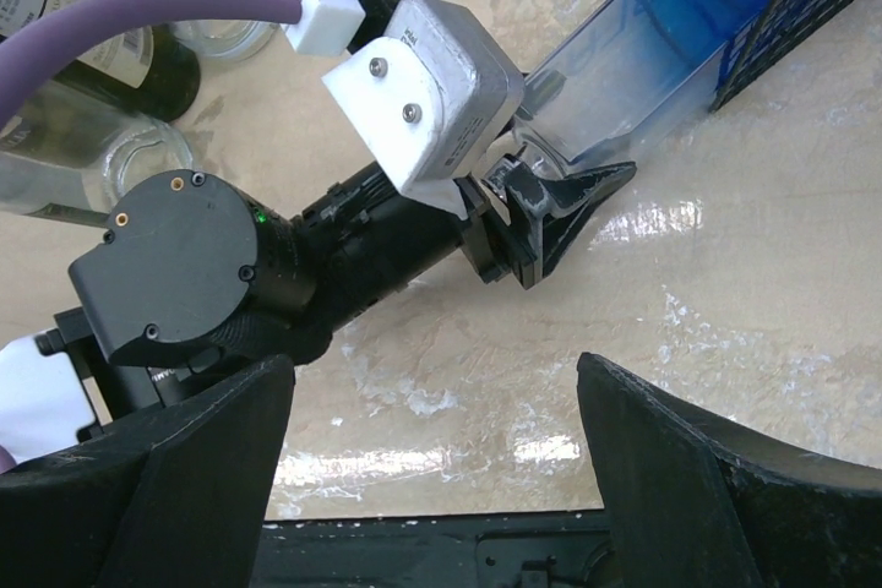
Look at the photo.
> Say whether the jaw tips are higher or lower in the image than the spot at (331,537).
The jaw tips are higher in the image.
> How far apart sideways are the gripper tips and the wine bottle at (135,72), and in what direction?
Roughly 212 mm left.
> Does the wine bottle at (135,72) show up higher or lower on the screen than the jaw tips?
In the picture, the wine bottle at (135,72) appears higher than the jaw tips.
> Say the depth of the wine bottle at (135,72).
That's 375 mm.
